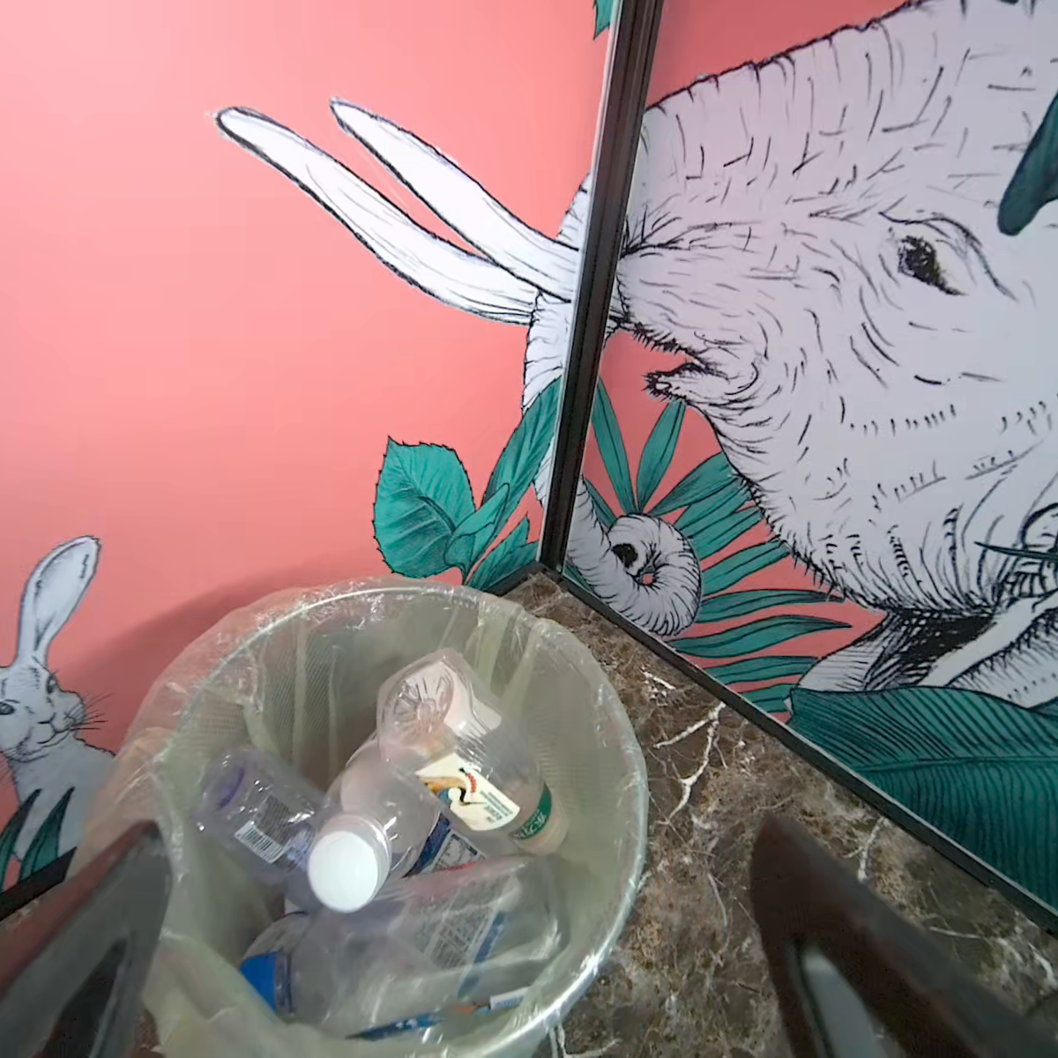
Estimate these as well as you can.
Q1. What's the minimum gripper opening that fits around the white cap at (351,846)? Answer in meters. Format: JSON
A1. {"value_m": 0.040}

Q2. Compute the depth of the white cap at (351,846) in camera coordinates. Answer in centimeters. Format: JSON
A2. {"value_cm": 30.4}

